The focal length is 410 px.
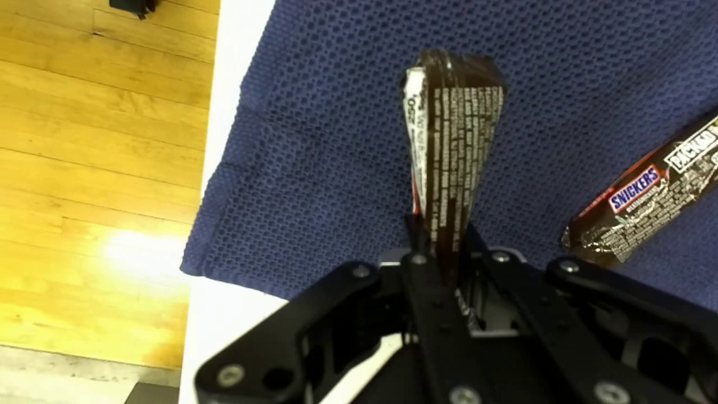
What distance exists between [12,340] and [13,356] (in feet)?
0.23

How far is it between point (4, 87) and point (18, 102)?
0.145 feet

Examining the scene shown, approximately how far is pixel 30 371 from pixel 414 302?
1.82 meters

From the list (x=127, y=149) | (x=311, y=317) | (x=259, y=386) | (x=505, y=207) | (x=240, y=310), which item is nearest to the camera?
(x=259, y=386)

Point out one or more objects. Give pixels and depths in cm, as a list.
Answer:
- brown-wrapped candy bar (456, 152): 12.8 cm
- navy waffle-weave cloth (325, 184): 23.7 cm

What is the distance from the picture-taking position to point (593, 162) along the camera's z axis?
0.787 feet

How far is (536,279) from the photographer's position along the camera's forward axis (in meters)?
0.11

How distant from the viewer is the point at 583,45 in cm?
21.1

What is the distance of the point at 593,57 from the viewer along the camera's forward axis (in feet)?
0.70

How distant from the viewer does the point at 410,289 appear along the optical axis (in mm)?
105

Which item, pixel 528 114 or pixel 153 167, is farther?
pixel 153 167

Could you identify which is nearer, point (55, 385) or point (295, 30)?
point (295, 30)

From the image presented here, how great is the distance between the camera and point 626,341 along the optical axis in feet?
0.36

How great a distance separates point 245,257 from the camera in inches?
10.03

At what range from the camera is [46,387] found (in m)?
1.42

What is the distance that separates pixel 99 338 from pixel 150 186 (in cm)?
60.1

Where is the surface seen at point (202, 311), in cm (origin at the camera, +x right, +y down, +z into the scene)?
(-10.7, 7.7, 27.4)

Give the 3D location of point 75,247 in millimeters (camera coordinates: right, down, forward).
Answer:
(-852, 150, 1215)
